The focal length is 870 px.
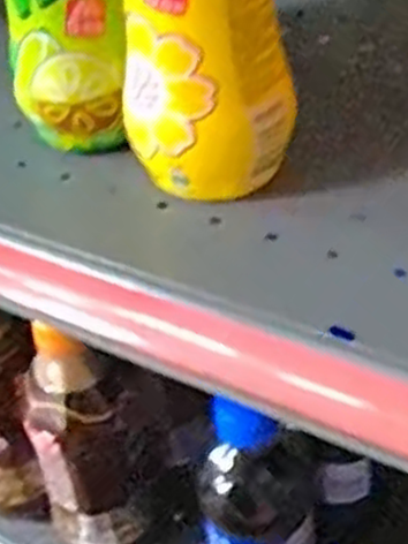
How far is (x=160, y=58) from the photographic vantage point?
1.015 ft

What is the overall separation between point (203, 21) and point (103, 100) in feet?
0.26

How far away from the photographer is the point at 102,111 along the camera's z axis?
366mm

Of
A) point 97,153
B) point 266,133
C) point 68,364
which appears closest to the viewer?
point 266,133

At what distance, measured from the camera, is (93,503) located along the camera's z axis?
1.714ft

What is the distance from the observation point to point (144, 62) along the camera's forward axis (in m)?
0.32

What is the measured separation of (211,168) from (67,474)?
232 mm

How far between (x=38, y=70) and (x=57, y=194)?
0.206 ft

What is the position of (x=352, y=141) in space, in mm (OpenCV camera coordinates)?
(88, -77, 513)

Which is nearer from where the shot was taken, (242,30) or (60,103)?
(242,30)

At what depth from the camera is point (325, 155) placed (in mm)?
515

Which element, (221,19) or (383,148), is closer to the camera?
(221,19)

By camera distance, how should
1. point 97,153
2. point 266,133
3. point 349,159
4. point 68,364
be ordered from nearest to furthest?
point 266,133
point 97,153
point 68,364
point 349,159

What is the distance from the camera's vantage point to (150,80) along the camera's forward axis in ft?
1.04

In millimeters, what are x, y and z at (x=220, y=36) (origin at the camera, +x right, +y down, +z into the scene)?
(6, -83, 301)

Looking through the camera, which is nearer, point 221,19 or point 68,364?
point 221,19

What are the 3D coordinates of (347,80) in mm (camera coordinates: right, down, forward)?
(83, -111, 498)

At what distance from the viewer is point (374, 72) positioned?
50.0cm

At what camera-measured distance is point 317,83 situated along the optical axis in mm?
495

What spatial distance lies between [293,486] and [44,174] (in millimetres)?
200

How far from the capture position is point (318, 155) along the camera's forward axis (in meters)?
0.51

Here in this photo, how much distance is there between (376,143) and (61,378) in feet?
0.74

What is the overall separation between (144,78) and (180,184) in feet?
0.15
